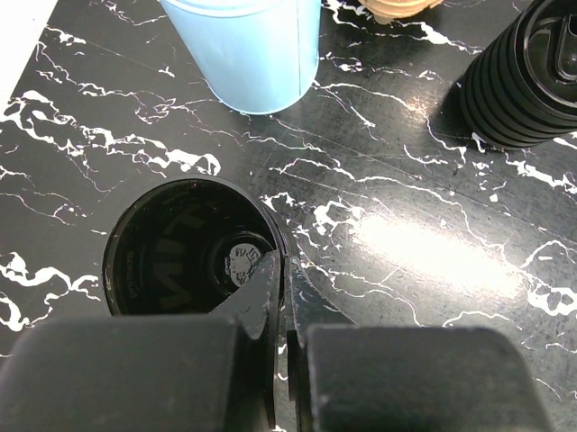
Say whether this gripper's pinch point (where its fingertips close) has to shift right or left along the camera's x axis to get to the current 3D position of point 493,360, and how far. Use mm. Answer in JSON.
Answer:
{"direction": "right", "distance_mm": 21}

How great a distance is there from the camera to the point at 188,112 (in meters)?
0.320

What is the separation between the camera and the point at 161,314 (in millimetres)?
187

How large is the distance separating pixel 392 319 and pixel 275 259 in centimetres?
20.0

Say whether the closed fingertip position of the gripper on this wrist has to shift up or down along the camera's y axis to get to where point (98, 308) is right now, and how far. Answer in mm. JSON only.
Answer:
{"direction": "down", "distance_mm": 60}

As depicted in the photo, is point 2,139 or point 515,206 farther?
point 2,139

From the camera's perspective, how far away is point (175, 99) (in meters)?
0.321

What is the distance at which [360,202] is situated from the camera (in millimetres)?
305

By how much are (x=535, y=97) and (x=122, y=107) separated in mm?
328

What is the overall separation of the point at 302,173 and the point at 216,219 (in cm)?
11.5

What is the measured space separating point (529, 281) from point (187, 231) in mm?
279

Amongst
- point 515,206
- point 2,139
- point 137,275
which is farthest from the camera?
point 2,139

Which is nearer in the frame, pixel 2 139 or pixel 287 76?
pixel 287 76

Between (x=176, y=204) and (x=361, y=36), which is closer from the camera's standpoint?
(x=176, y=204)

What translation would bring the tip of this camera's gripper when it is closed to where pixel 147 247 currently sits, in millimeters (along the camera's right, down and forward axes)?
(-73, -4, 34)

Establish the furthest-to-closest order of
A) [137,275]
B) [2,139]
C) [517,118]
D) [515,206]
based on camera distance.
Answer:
[2,139] > [515,206] > [517,118] > [137,275]

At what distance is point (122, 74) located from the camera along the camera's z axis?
32.6 cm

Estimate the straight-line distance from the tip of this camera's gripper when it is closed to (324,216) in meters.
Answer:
0.161

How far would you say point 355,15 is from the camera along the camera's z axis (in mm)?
319

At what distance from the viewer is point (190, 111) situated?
32.0 cm

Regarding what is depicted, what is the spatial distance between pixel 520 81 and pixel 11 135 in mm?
422

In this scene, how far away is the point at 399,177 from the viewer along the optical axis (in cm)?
30.5

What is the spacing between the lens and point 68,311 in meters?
0.310

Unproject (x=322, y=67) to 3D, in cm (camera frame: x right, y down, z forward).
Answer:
(2.9, -13.7, 31.7)

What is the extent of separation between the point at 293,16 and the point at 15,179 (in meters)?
0.295

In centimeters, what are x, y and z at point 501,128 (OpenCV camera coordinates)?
(15.9, -6.9, 26.2)

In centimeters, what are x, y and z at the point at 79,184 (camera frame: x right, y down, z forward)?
(-19.2, -3.2, 31.9)
